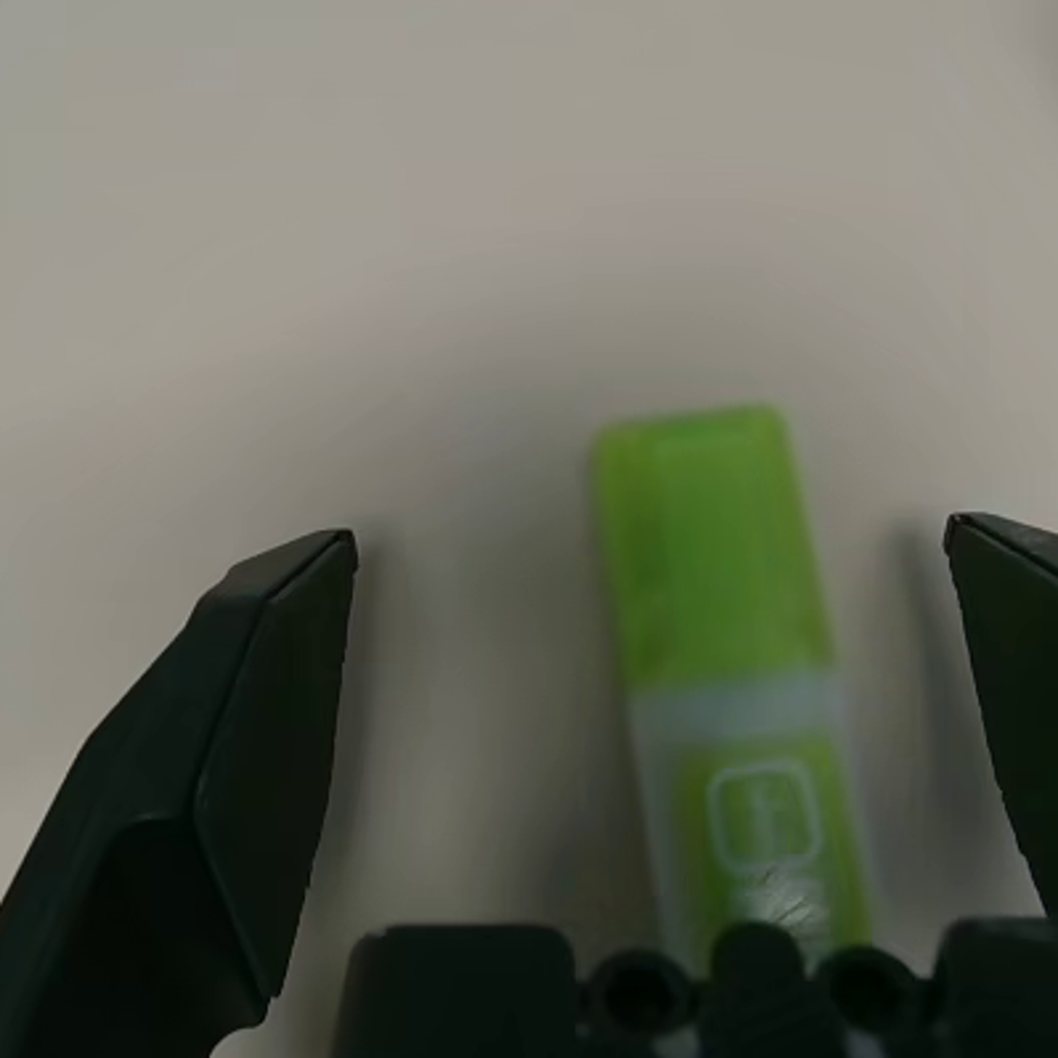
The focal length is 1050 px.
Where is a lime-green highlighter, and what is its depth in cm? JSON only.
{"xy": [738, 706], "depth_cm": 11.6}
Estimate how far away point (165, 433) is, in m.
0.138
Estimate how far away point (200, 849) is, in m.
0.080
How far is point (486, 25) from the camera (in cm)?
15.5
